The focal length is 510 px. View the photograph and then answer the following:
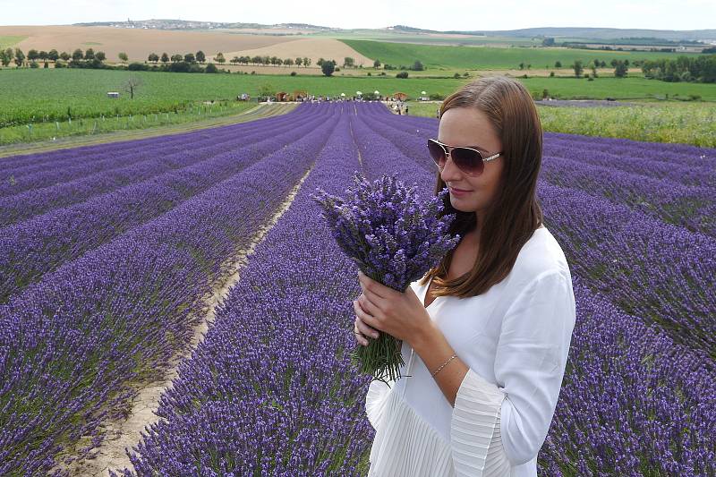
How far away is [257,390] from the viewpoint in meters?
2.06

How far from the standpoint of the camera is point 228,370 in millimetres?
2201

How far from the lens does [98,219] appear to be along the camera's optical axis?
17.3ft

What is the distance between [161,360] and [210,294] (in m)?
1.11

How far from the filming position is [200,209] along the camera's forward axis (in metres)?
5.36

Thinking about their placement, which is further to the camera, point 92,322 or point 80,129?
point 80,129

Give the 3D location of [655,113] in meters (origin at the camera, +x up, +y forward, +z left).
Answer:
(4.24, 17.34, -10.06)

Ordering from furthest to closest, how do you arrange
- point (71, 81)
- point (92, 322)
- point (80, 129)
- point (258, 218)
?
point (71, 81) → point (80, 129) → point (258, 218) → point (92, 322)

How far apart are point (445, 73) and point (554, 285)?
78.3 metres

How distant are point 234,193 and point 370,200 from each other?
18.4 ft

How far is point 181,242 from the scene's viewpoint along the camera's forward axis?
4.48 metres

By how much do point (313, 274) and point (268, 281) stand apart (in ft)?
0.94

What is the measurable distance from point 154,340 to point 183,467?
5.94 ft

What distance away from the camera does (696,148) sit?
10.4m

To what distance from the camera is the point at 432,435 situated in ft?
3.55

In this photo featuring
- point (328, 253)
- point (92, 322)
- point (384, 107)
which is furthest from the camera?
point (384, 107)

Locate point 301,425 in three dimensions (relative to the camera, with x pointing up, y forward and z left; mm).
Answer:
(-652, 1788, 198)

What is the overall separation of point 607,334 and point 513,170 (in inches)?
71.2

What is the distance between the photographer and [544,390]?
2.90 feet

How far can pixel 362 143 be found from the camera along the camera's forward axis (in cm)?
1409

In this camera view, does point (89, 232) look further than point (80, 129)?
No

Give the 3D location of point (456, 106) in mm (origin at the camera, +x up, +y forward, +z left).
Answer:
(265, 1027, -196)

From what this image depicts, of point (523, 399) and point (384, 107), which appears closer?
point (523, 399)
